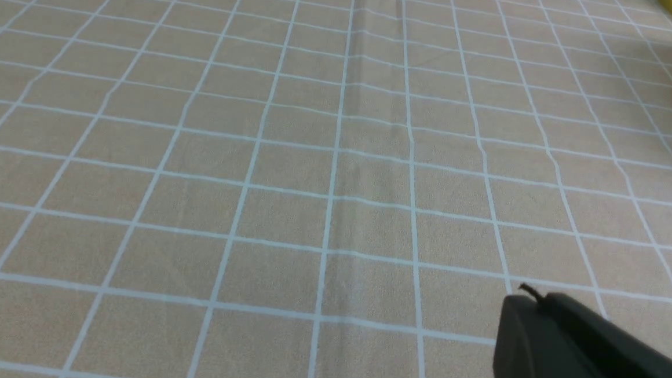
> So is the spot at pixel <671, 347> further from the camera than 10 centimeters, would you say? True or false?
True
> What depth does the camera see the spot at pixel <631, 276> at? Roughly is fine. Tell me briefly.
Looking through the camera, the spot at pixel <631, 276> is about 30 centimeters away.
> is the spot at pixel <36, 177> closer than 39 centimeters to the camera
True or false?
True
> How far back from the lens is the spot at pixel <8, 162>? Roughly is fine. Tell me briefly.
From where the picture was taken, the spot at pixel <8, 162> is about 28 centimeters away.
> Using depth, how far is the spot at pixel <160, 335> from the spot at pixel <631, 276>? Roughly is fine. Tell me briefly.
Going straight from the spot at pixel <160, 335> to the spot at pixel <631, 276> covers 25 centimeters.
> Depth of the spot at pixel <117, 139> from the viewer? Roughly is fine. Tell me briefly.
Relative to the camera, the spot at pixel <117, 139> sits at a depth of 31 centimeters.
